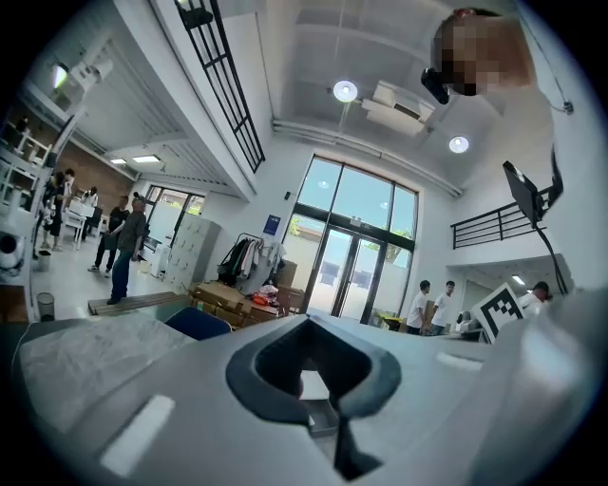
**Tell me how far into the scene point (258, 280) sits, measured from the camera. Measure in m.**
2.765 meters.

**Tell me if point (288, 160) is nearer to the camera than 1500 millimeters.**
Nope.

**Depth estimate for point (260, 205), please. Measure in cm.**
316.7 centimeters.

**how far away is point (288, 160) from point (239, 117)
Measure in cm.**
162.7 centimeters.

